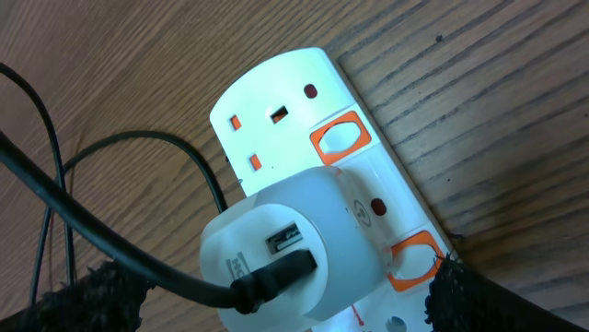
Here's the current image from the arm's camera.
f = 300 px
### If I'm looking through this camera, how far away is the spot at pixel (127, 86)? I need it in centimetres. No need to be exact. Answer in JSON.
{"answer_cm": 22}

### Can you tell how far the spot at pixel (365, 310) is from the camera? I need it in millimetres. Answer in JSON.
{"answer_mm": 116}

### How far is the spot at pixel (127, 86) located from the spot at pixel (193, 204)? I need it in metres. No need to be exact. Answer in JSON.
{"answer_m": 0.11}

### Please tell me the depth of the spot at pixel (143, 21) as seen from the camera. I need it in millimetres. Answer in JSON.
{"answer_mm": 211}

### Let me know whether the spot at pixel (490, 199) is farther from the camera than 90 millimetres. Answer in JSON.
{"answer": true}

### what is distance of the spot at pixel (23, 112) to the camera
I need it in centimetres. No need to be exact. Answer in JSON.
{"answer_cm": 30}

